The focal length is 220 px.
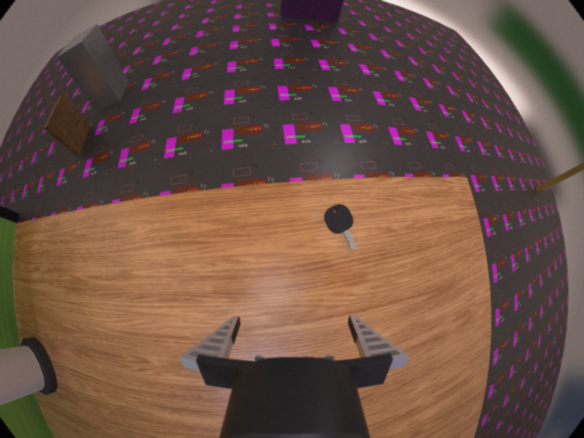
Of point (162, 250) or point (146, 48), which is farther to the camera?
point (146, 48)

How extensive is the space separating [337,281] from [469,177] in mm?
1916

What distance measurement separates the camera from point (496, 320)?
3.601 ft

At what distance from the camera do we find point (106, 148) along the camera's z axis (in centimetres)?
115.9

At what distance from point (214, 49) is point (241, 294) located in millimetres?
2176

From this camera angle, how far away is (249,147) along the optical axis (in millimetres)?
1243

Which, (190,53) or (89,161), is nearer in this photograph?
(89,161)

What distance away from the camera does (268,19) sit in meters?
1.714

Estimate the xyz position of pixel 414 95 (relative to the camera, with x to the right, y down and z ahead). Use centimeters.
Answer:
(112.2, -113.0, 156.3)

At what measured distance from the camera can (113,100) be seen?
123.8cm

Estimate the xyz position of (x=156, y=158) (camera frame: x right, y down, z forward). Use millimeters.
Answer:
(-856, -383, 1173)

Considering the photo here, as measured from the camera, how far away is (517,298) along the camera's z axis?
1.162 meters

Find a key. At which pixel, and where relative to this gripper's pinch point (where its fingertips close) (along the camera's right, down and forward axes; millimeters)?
(341, 222), offset (45, -72, 55)

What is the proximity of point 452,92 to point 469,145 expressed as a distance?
766 millimetres

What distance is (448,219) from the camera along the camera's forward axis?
0.734 feet

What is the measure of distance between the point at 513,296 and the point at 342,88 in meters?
2.382

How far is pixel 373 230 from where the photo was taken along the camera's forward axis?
0.210m

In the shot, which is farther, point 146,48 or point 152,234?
point 146,48
